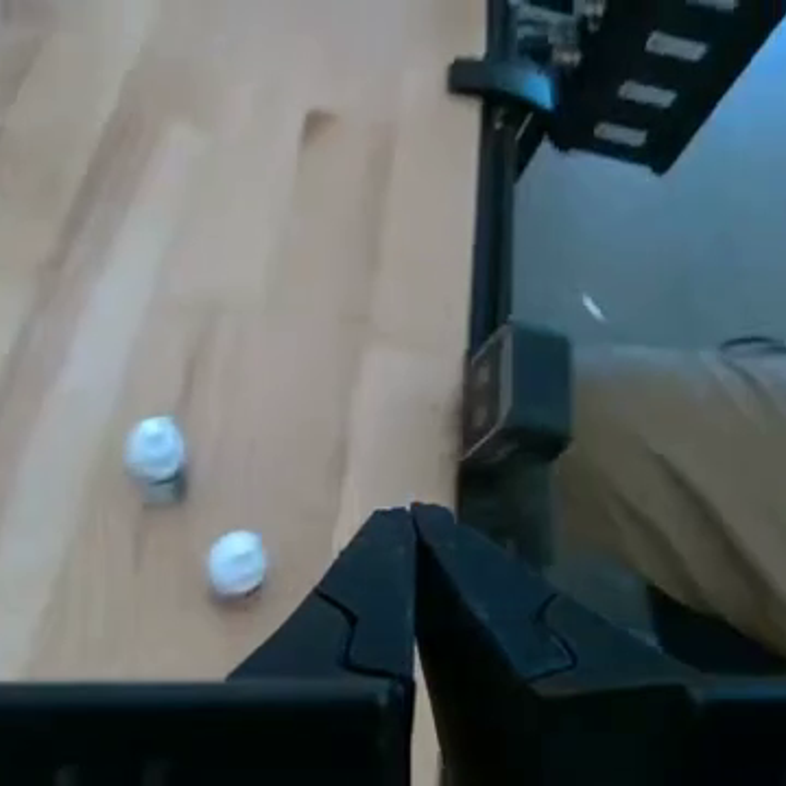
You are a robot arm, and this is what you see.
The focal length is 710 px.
Name the horizontal side of the small bottle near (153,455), as seen in the picture, where the gripper is.
Right
Keeping the gripper fixed, which way in the image must the white cap near (236,564) be moved to line up with it: left or right?
Right
moving the gripper 0.06m forward: do the fingertips end up past the small bottle? Reply YES or NO.
NO
